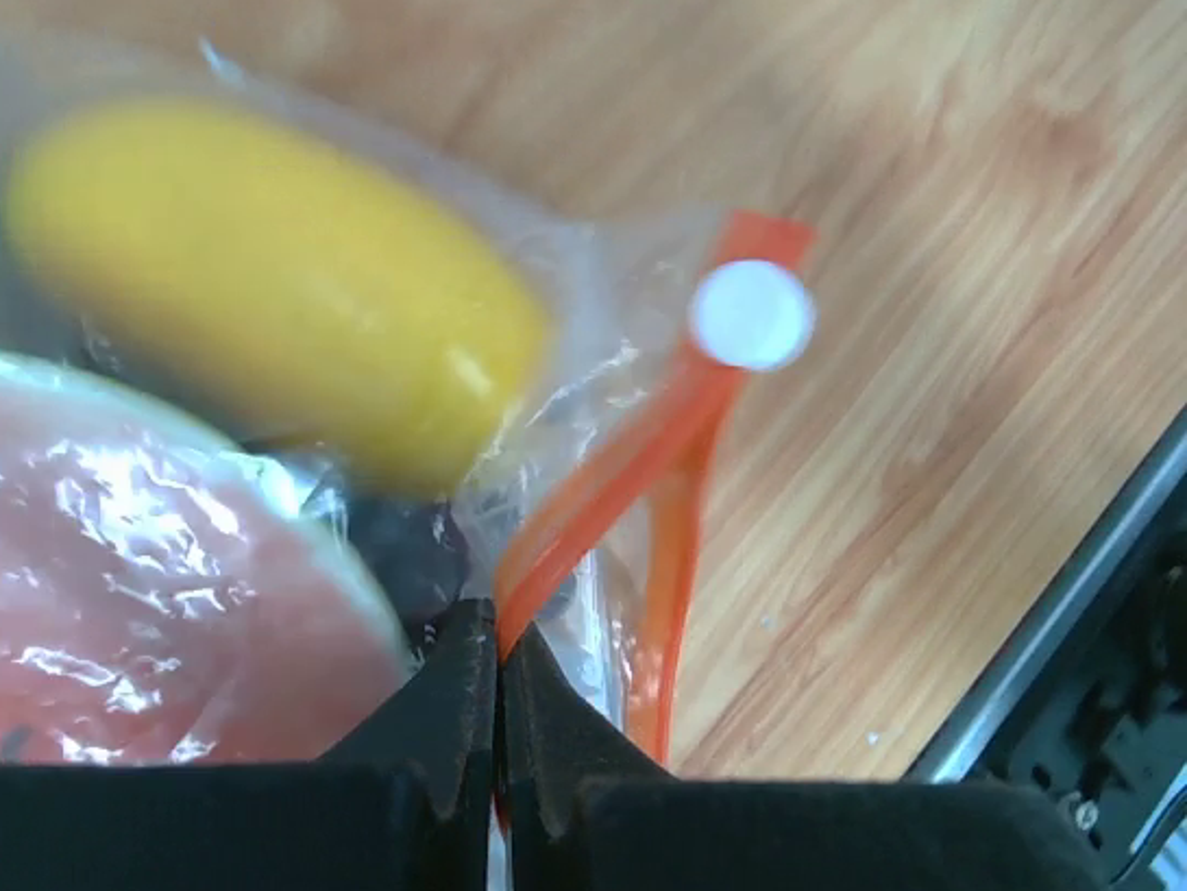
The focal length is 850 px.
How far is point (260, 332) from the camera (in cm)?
13.9
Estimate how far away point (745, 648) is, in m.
0.27
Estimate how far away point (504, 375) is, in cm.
14.5
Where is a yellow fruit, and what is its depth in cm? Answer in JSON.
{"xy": [308, 295], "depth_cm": 13.8}
